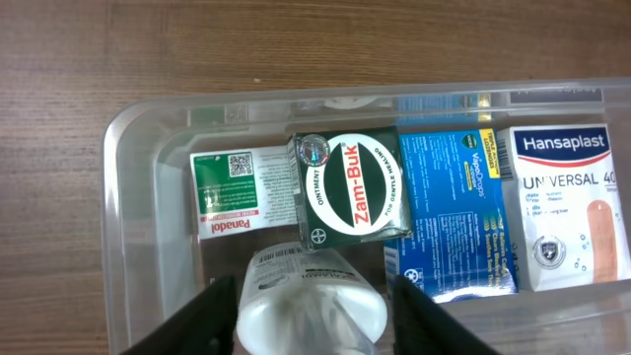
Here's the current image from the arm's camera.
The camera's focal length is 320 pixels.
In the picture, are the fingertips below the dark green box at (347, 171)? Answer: yes
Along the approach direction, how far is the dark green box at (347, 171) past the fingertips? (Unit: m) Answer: 0.091 meters
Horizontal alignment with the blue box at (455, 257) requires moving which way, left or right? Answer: right
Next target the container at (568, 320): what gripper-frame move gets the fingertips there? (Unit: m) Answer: 0.201 meters right, 0.140 meters down and 0.105 meters forward
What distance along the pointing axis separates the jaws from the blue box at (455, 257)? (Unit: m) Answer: 0.087 meters
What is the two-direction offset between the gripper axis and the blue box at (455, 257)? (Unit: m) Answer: 0.088 meters right and 0.061 meters down
